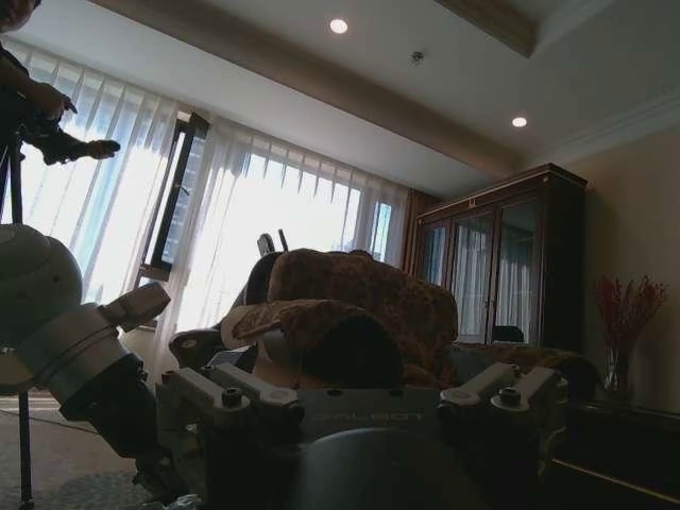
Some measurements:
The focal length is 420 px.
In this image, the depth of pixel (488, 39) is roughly 8 feet.
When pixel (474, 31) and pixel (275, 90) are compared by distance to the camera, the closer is pixel (474, 31).
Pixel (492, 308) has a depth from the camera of 10 feet.
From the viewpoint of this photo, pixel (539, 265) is 9 feet away.
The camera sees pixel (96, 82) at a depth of 11 feet.
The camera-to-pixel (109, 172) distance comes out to 11 feet.
